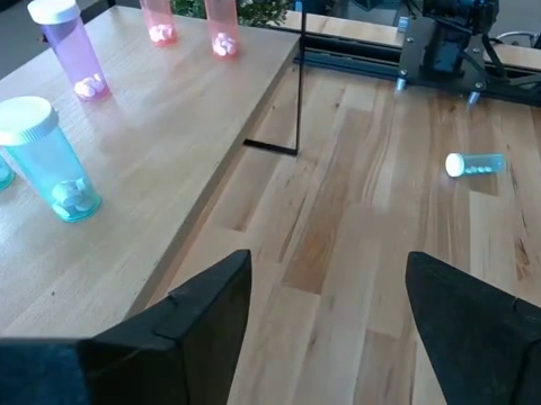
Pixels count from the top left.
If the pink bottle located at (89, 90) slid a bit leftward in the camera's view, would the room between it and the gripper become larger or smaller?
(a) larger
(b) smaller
a
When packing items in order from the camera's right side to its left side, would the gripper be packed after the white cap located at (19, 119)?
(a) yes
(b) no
b
